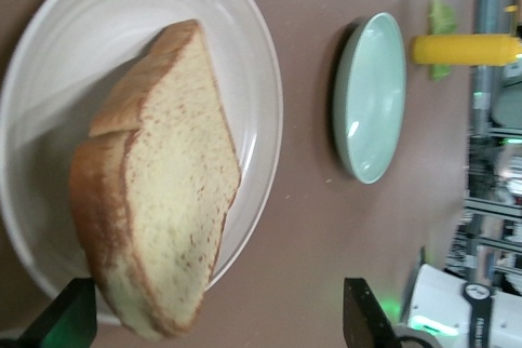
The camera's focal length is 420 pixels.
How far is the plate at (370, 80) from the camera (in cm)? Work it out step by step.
True size ≈ 19.4 cm
Edges: (361, 180), (377, 14)
Size in pixels = √((377 − 361)² + (180 − 14)²) = 167 px
Distance from the camera = focal length × true size / size in pixels = 420 × 19.4 / 167 = 48.8 cm
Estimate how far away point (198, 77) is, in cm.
21.3
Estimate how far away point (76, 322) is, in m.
0.133
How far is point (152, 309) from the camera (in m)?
0.162
